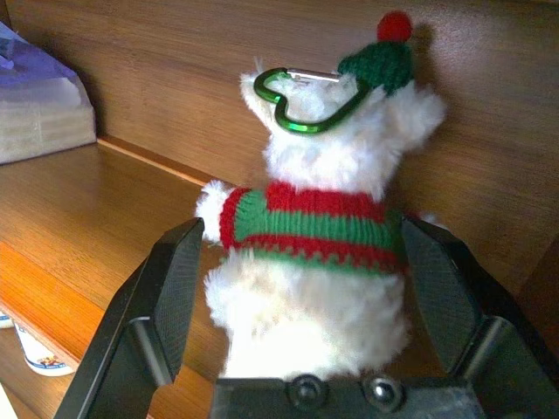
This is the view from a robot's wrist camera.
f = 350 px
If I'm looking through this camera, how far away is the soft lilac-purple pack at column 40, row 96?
Somewhere near 27cm.
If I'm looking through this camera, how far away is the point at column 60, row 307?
Somewhere near 15cm.
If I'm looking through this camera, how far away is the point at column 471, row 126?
Somewhere near 17cm.
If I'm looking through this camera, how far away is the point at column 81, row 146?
Somewhere near 32cm.
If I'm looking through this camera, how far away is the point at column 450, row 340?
Somewhere near 8cm.
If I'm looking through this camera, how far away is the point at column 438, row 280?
Somewhere near 9cm.
